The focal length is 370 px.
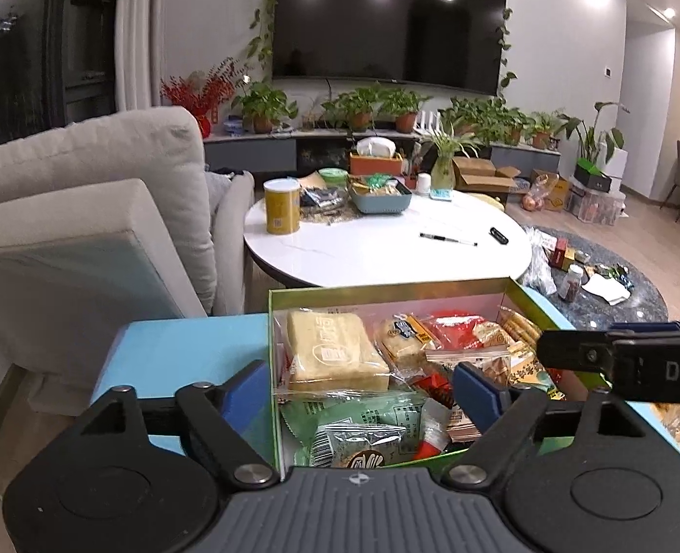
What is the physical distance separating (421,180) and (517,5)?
2.124 metres

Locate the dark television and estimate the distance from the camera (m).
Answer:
(389, 28), 1.945 m

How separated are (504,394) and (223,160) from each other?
89.54 inches

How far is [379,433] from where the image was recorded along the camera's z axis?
0.240 m

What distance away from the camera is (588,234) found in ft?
6.794

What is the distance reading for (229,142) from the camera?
80.96 inches

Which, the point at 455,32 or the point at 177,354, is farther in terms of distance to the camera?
the point at 455,32

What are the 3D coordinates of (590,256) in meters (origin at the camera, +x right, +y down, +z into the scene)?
(0.833, -0.069, 1.013)

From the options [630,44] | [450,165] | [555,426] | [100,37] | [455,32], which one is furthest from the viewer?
[630,44]

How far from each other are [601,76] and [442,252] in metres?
3.016

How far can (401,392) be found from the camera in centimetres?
27.1

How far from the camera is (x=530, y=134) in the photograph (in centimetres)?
228.0

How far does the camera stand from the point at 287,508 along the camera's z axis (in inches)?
2.01

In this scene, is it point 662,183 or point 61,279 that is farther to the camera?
point 662,183

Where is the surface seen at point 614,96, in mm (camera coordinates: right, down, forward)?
(2478, -1673, 2334)

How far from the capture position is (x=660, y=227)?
7.993 ft

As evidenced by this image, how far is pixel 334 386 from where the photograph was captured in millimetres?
260

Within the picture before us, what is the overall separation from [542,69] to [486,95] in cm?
58.4
